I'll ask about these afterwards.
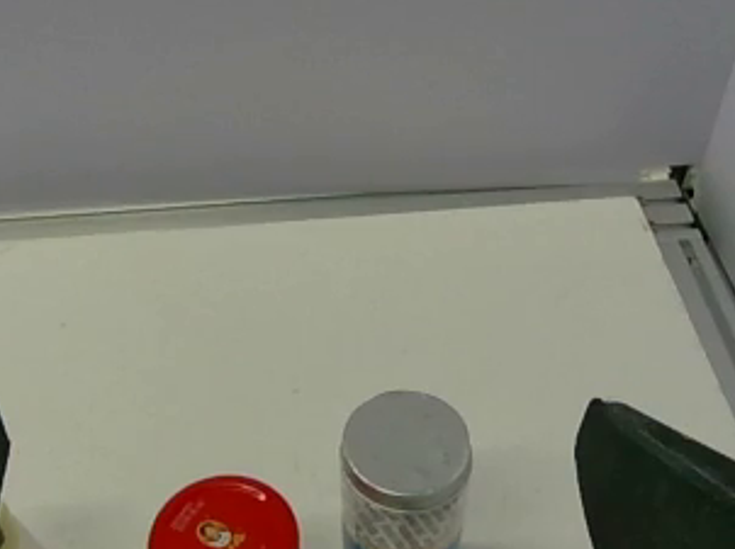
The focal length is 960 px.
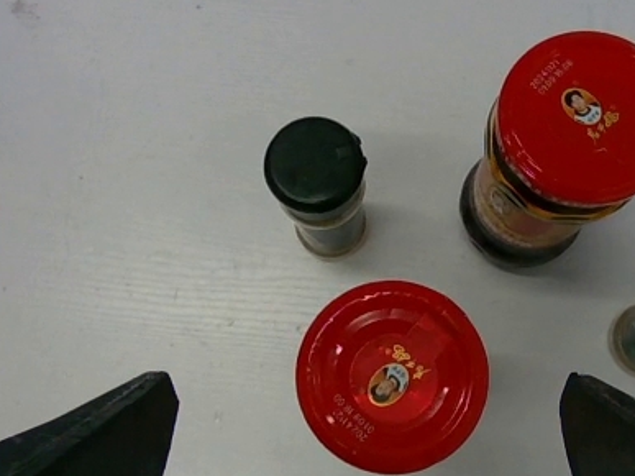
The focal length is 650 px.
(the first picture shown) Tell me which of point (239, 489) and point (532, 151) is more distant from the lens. point (532, 151)
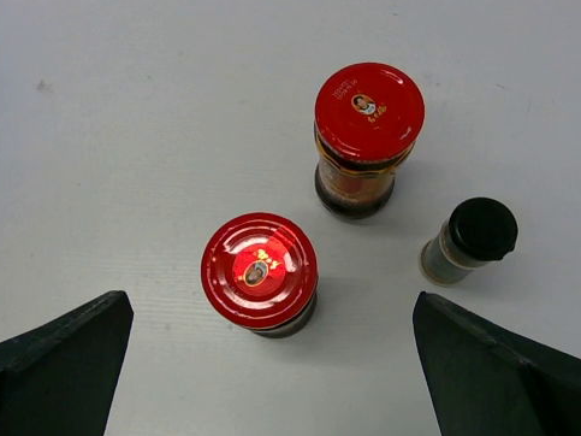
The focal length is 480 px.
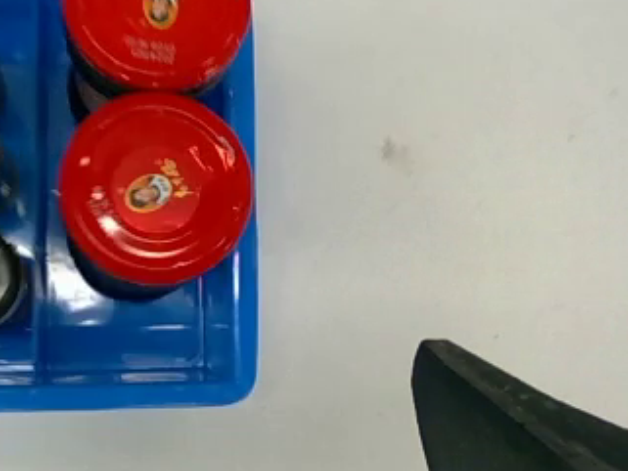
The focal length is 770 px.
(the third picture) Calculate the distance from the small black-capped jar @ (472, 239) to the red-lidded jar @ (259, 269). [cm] 13.2
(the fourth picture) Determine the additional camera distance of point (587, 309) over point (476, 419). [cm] 33.2
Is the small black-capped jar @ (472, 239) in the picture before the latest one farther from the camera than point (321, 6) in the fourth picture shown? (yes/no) no
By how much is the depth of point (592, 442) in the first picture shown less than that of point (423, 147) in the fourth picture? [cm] 28.9
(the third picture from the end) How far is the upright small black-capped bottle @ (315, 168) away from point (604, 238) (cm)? 18.2
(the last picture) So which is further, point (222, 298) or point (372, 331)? point (372, 331)
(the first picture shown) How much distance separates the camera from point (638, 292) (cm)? 69.4
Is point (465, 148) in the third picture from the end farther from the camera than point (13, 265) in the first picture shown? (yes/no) no
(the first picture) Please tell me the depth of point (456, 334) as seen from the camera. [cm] 66.4
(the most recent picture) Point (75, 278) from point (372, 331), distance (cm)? 15.8
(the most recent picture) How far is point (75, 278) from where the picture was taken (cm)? 37.2
